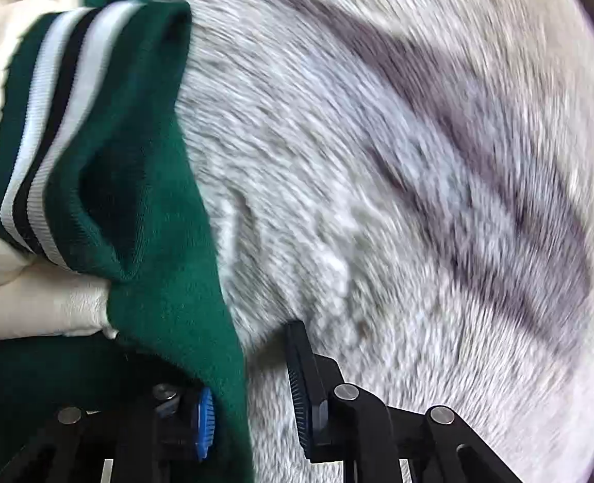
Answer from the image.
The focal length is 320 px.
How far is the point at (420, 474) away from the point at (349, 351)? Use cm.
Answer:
6.8 centimeters
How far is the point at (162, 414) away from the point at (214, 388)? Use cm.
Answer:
1.9 centimeters
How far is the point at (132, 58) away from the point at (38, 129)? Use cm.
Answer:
3.4 centimeters
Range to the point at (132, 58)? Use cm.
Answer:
7.0 centimeters
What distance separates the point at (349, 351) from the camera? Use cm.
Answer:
11.5 centimeters
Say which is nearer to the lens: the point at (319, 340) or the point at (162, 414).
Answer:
The point at (162, 414)
